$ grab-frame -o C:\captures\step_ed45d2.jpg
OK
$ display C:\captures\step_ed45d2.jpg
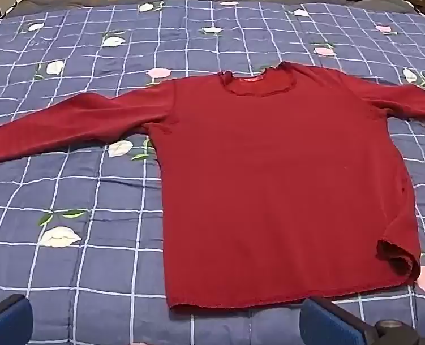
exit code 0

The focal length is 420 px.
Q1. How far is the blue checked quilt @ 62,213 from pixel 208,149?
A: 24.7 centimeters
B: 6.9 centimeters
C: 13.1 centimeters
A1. A

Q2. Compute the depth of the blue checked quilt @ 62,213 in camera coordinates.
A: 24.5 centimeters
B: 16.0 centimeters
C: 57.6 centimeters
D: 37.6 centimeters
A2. C

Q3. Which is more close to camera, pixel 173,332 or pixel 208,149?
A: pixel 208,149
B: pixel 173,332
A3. B

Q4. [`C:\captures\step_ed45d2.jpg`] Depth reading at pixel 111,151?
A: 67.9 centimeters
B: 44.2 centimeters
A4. A

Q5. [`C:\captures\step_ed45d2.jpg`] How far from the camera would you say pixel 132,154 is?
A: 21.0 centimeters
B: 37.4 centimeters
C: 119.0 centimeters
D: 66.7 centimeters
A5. D

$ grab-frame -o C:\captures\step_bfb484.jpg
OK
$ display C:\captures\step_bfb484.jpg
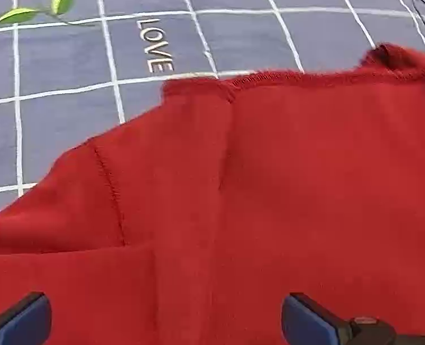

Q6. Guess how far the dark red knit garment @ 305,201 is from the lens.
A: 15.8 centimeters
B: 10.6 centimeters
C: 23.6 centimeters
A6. C

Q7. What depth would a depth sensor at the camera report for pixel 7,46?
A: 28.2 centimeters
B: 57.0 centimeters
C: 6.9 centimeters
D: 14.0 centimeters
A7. A

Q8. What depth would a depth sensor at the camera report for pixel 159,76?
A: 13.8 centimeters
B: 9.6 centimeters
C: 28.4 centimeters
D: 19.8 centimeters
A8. C

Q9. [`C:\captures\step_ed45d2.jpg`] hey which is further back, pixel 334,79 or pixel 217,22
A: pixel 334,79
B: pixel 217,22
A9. B

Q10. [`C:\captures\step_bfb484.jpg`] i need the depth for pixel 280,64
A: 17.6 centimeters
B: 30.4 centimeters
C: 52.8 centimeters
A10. B

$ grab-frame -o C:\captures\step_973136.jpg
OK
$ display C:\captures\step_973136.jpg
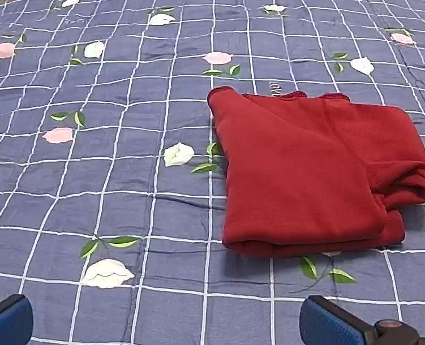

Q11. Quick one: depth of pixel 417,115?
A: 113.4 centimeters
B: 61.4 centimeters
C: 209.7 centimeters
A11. B

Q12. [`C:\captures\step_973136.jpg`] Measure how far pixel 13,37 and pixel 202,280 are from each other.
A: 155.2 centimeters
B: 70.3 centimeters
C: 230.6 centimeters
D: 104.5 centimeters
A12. B

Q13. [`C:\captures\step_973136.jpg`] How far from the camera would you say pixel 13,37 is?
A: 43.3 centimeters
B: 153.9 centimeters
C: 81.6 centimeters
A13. C

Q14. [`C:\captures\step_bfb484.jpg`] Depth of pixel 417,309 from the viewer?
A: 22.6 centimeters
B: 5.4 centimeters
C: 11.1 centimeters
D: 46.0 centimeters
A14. A

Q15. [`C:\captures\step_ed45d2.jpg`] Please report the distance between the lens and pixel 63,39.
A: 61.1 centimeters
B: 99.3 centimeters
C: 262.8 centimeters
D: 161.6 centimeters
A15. B

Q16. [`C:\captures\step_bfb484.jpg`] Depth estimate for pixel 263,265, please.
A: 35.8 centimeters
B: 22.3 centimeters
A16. B

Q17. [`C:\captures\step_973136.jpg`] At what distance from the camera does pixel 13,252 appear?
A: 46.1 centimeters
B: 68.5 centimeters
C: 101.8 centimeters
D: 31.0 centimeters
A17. A

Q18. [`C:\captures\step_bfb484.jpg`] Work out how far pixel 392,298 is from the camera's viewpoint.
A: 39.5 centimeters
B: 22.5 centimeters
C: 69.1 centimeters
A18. B

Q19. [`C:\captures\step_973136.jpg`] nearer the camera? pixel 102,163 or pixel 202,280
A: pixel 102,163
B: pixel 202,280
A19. B

